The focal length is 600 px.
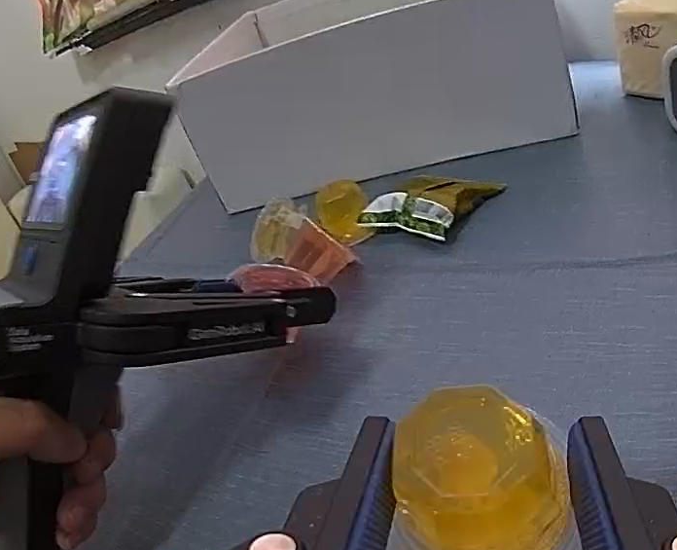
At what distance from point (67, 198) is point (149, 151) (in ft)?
0.116

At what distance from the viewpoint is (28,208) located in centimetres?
23.6

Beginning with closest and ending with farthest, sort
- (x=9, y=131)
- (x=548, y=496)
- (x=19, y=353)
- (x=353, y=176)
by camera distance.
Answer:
(x=548, y=496) < (x=19, y=353) < (x=353, y=176) < (x=9, y=131)

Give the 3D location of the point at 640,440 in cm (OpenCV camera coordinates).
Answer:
(11.4, 6.5, 20.3)

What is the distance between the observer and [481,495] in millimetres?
101

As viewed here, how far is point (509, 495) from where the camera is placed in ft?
0.331

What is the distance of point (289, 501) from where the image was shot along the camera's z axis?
0.250 m

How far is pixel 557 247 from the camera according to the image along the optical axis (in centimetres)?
31.0

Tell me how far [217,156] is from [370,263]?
17.1 centimetres

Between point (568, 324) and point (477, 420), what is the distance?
0.567ft

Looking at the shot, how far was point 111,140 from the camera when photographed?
204 millimetres

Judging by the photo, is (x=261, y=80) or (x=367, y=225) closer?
(x=367, y=225)

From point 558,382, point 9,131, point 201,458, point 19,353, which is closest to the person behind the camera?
point 19,353

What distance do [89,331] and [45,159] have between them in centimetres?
9.4

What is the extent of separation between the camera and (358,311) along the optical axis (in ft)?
1.087

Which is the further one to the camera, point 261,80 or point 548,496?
point 261,80

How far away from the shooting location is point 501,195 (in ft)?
1.213

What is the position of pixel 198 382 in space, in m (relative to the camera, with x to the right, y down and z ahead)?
(-0.082, 0.061, 0.338)

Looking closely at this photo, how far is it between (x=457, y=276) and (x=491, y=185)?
0.271 ft

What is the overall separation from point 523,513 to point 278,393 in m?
0.213

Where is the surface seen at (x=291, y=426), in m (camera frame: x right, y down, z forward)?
(-0.025, 0.073, 0.284)

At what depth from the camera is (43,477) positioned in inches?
8.36

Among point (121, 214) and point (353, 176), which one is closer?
point (121, 214)
